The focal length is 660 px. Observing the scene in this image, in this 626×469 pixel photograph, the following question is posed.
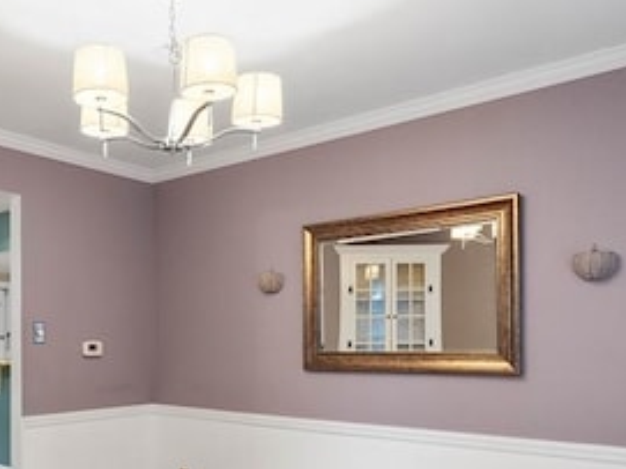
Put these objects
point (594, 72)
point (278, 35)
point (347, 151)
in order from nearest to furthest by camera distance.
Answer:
point (278, 35) → point (594, 72) → point (347, 151)

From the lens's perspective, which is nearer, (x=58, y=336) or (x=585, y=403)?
(x=585, y=403)

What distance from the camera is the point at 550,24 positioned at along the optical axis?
3.13 meters

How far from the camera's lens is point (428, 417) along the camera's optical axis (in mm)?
3699

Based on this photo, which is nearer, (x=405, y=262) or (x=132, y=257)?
(x=405, y=262)

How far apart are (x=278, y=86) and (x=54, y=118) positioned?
1.85 m

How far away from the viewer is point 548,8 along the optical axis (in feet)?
9.79

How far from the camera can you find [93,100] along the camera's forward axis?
218 cm

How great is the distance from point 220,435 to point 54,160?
7.11 feet

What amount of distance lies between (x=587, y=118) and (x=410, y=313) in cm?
123

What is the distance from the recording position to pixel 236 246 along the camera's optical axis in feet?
14.8

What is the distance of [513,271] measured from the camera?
11.7 feet

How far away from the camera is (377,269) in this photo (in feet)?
13.0

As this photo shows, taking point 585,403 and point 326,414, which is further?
point 326,414

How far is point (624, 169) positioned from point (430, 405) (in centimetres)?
143

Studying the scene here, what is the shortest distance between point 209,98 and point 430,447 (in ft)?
7.63

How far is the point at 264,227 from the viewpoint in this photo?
4396 mm

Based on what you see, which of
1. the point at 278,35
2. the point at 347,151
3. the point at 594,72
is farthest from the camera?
the point at 347,151

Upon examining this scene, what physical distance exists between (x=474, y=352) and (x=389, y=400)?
55 centimetres

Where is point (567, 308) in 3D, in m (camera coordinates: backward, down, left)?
(-3.45, 0.38, -1.16)

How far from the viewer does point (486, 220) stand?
3675mm

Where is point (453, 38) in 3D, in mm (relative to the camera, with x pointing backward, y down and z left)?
(-3172, -815, -557)

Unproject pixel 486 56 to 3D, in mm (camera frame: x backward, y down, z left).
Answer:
(-3400, -782, -739)
